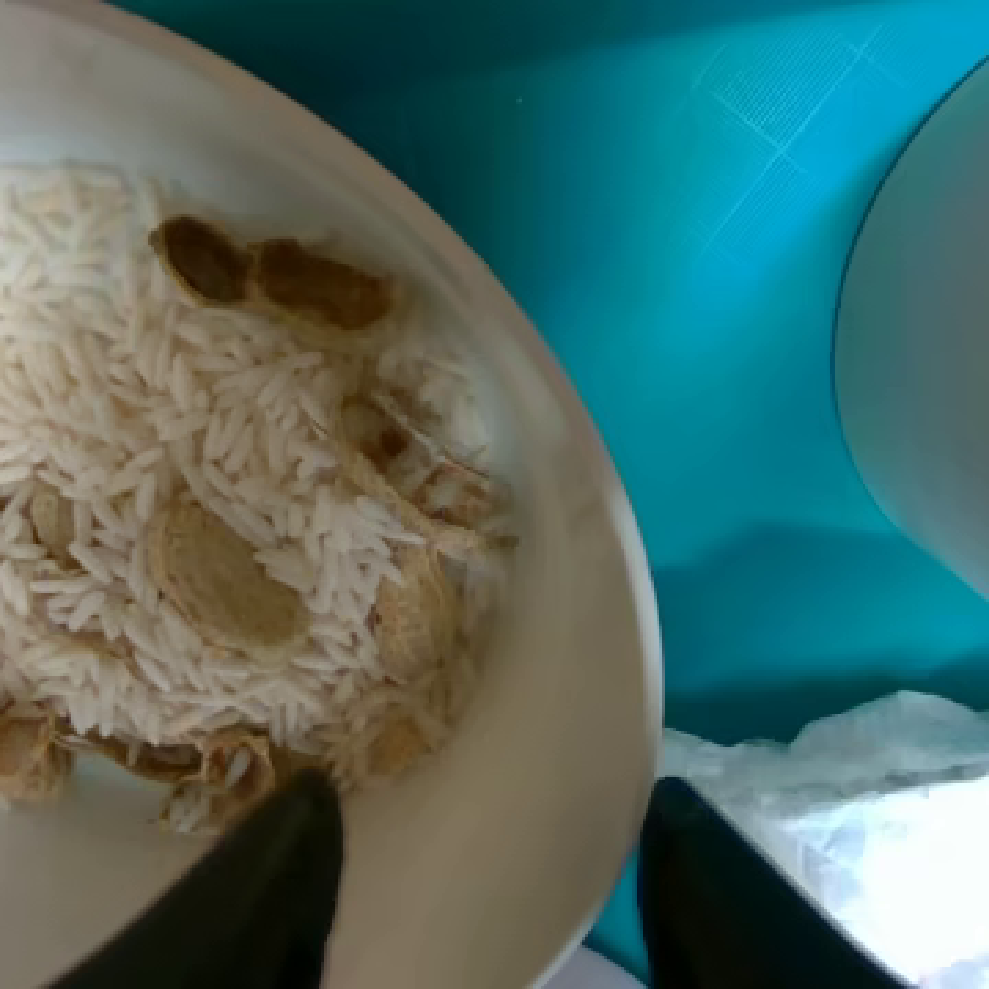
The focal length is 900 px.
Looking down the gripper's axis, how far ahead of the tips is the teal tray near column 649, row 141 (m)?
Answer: 0.038 metres forward.
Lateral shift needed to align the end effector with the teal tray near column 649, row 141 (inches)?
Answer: Should be 0.7 inches right.
